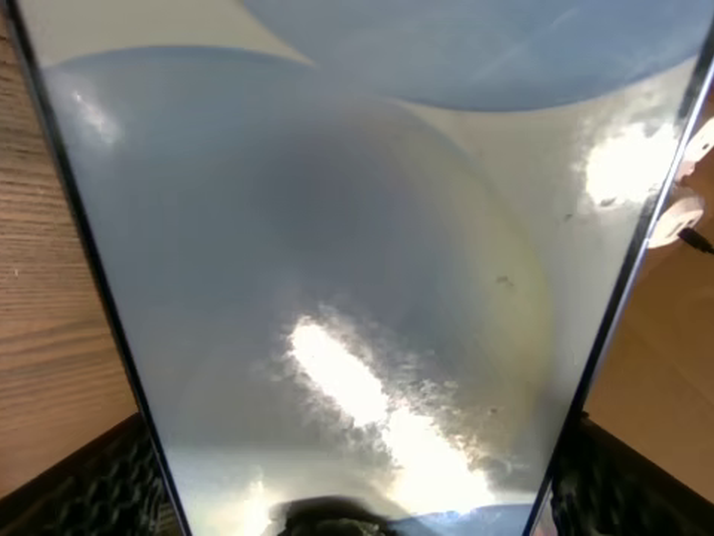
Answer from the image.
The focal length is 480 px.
farthest of point (x=676, y=279) and point (x=589, y=338)	Point (x=676, y=279)
point (x=646, y=383) vs point (x=536, y=355) depth delta	26.7 inches
sensor-to-point (x=475, y=413) distance	3.3 inches
larger camera distance point (x=470, y=483) or point (x=466, y=234)	Point (x=470, y=483)
